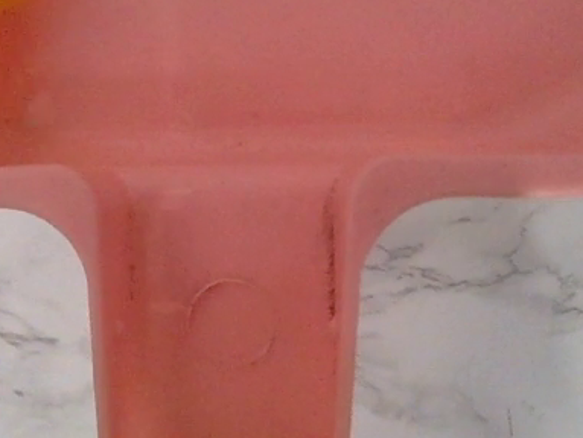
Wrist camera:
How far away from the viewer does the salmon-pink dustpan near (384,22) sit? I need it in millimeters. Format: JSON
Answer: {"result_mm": 100}
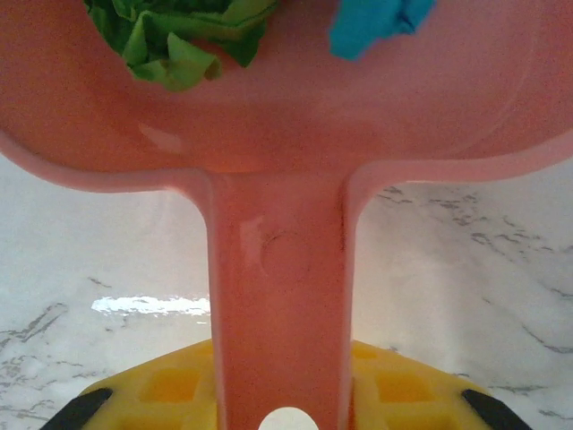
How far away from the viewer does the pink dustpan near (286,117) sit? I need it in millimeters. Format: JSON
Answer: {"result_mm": 98}
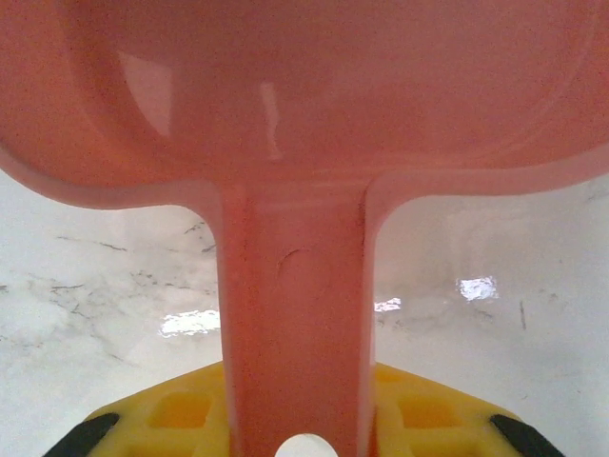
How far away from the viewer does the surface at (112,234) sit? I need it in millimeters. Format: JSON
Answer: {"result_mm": 124}
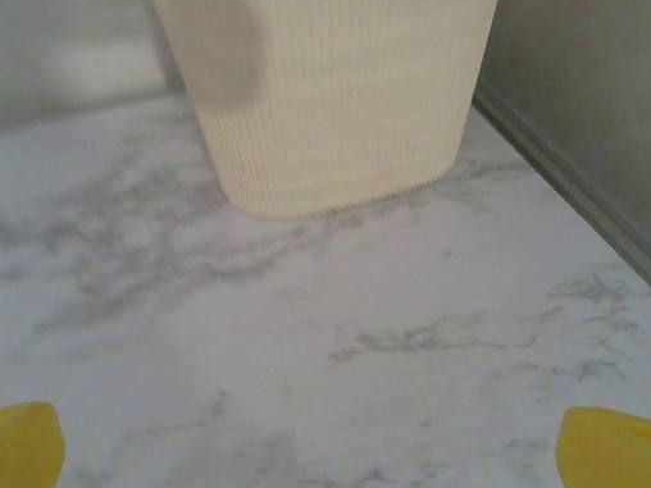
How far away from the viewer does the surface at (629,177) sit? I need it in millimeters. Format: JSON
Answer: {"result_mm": 395}
